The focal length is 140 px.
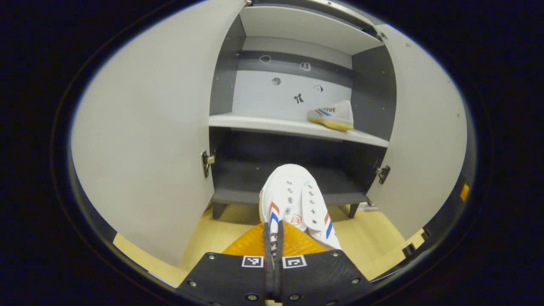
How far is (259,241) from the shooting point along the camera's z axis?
0.085 metres

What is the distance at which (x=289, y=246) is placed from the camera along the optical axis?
78mm

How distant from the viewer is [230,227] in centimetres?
29.0

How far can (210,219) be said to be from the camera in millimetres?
299

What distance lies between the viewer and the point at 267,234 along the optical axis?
0.305 ft

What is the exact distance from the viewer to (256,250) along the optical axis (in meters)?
0.074

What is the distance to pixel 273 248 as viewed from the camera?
8.1 cm

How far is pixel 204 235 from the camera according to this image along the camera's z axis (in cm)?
24.3
